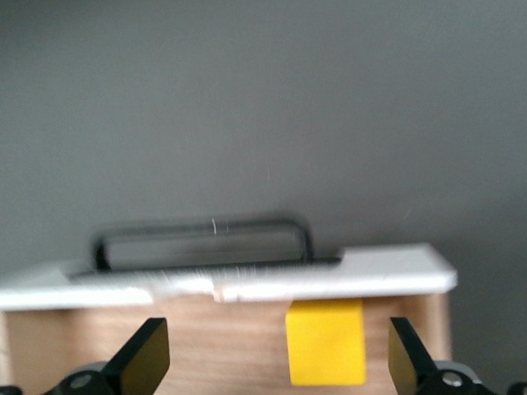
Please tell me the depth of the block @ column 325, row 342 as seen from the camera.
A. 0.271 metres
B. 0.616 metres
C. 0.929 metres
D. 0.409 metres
A
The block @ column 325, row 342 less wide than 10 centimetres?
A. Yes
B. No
A
